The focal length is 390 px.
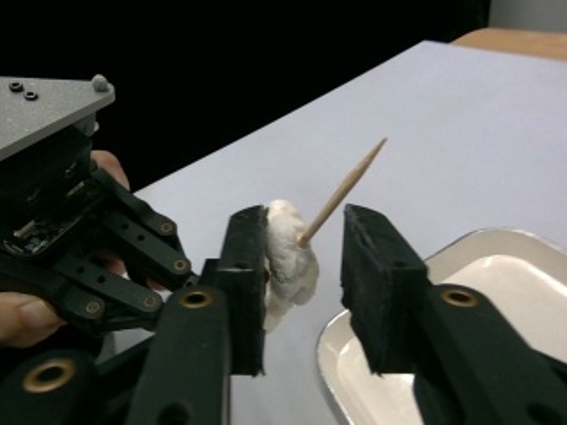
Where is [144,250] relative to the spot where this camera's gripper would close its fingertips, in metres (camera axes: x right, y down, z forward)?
(-0.070, 0.011, 0.064)

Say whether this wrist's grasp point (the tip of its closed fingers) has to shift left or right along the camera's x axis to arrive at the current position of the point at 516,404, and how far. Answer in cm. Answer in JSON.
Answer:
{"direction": "right", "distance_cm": 2.2}

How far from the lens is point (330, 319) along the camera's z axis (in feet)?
0.83

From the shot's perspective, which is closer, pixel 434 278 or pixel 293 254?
pixel 293 254

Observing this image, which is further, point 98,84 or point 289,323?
point 289,323

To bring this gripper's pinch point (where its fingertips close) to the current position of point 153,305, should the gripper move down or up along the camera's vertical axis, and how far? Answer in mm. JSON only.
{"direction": "down", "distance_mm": 34}

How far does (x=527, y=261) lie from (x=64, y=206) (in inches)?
10.05

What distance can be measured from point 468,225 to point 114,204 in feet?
0.76

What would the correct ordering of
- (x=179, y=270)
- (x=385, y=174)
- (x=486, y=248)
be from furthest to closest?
(x=385, y=174) > (x=486, y=248) > (x=179, y=270)

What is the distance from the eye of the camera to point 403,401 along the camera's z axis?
199 millimetres

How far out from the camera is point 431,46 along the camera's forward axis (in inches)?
21.49

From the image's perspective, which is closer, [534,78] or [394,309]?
[394,309]

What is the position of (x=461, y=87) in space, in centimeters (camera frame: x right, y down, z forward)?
(19.5, -13.7, 42.6)

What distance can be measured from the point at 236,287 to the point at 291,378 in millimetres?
186

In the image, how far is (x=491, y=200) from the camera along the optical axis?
0.29 meters

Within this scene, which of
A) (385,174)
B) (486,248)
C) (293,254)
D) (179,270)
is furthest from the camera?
(385,174)

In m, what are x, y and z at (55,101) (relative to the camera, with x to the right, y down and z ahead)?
(-0.085, -0.041, 0.140)

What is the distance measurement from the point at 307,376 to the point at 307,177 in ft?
0.69

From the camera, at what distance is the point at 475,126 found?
36.3 cm

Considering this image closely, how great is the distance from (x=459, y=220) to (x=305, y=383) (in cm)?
15.9

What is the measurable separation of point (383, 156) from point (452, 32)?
2.590ft

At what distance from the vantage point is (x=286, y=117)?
524mm

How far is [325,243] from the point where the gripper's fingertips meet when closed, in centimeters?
20.1

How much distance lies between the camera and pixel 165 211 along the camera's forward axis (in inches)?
17.14

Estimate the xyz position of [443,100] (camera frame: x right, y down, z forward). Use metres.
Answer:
(0.173, -0.122, 0.420)

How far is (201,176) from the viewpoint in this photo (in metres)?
0.47

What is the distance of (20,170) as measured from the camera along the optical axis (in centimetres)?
13.9
